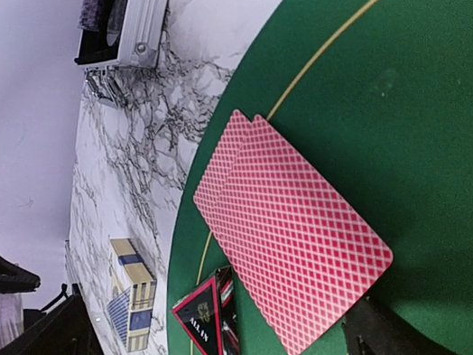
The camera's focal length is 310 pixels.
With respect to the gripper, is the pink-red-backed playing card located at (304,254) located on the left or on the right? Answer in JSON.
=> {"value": "right"}
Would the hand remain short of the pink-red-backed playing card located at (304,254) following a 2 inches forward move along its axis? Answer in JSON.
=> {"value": false}
